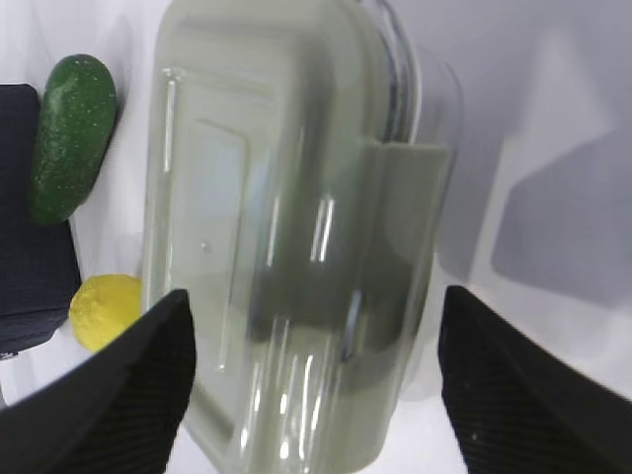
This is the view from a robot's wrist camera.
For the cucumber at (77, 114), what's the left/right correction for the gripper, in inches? 5.6 to the left
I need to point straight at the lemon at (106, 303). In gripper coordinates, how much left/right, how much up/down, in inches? 4.6 to the left and 3.4 down
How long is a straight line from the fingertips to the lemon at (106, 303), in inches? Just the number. 7.9
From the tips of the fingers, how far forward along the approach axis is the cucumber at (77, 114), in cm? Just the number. 20.5
